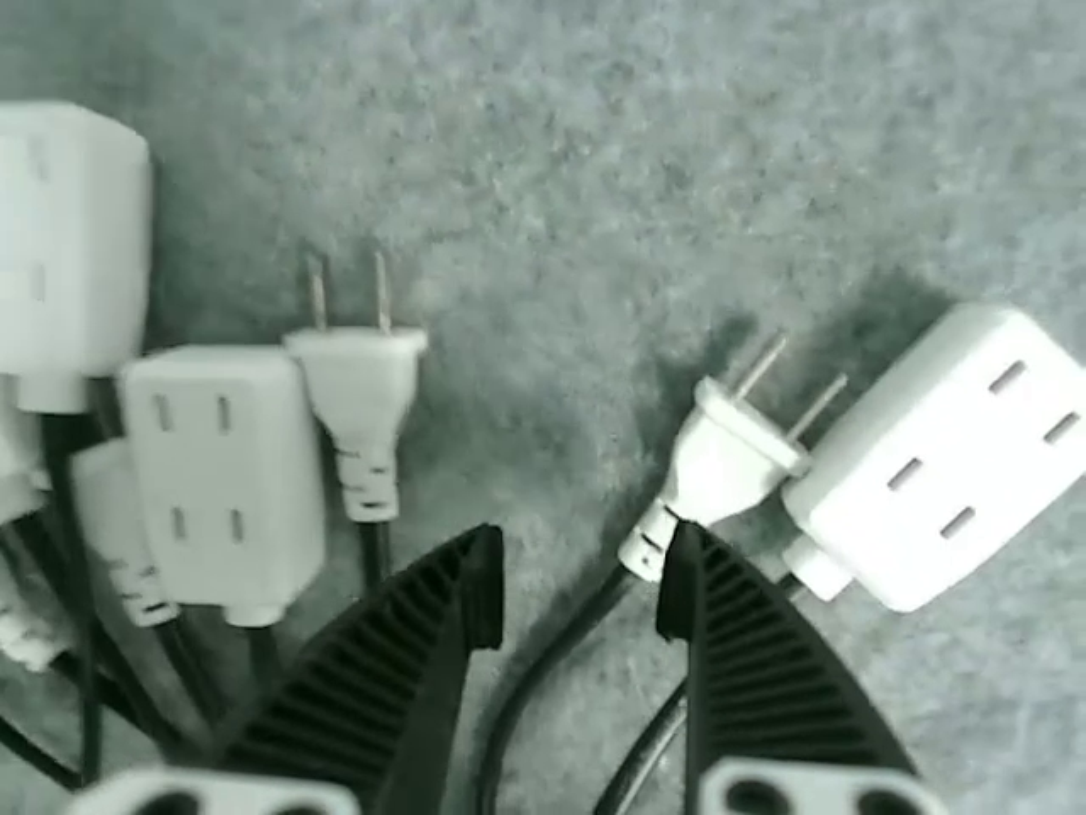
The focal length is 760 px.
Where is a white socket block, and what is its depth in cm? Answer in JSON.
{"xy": [221, 423], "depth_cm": 13.7}
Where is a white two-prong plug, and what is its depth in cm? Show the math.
Location: (360, 369)
Opposite edges: (311, 400), (418, 361)
Size in the image = sqrt((418 - 311)**2 + (400 - 361)**2) = 114 px
Physical size ~ 2.3 cm
Distance = focal length * physical size / size in the image = 760 * 2.3 / 114 = 15.3 cm
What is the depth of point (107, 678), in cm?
16.8
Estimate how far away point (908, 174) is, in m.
0.14
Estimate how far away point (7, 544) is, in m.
0.17
